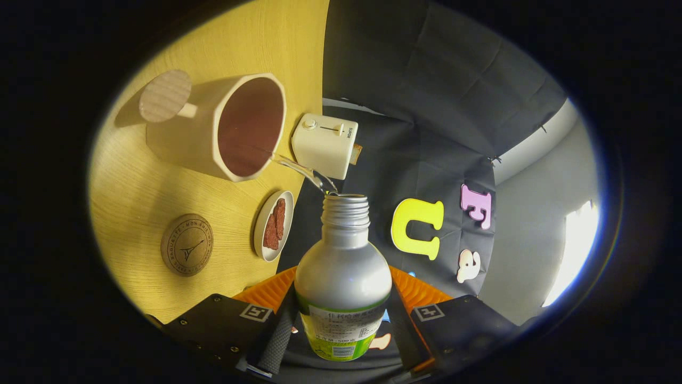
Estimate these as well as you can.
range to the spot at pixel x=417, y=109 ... 0.850 m
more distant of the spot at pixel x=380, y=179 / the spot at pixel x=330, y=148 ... the spot at pixel x=380, y=179
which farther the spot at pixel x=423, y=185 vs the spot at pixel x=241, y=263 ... the spot at pixel x=423, y=185
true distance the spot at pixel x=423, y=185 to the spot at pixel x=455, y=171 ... 0.311 m
